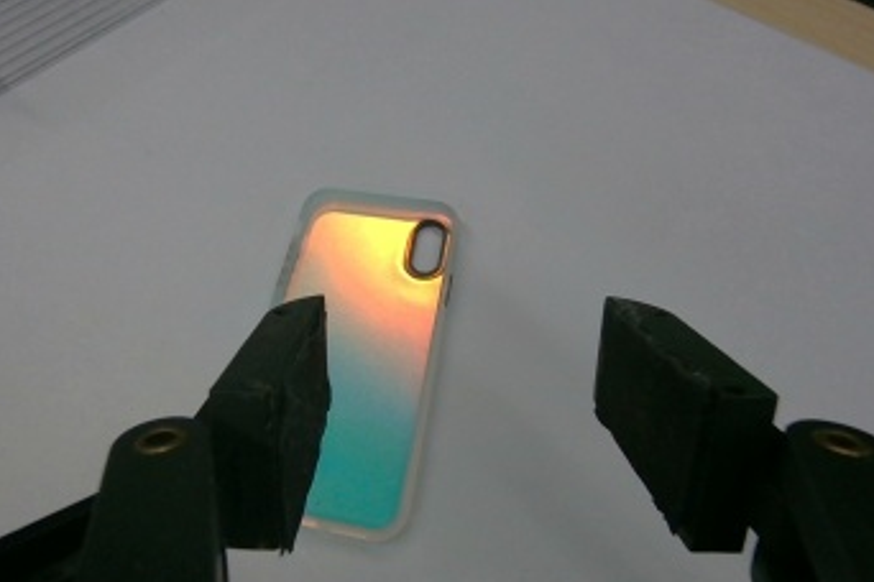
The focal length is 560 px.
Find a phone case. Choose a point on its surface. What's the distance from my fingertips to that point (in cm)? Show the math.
Where the fingertips would meet: at (459, 335), depth ≈ 11.2 cm
Phone case: at (359, 248), depth ≈ 25.8 cm
Ahead = object depth - fingertip depth = 25.8 - 11.2 = 14.6 cm
Right of the fingertips ≈ -3.5 cm
Down from the fingertips ≈ -3.2 cm
Distance = √(ahead² + right² + down²) = √(14.6² + (-3.5)² + (-3.2)²) = 15.4 cm
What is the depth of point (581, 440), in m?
0.22
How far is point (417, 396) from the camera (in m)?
0.23
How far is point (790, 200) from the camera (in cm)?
26.8
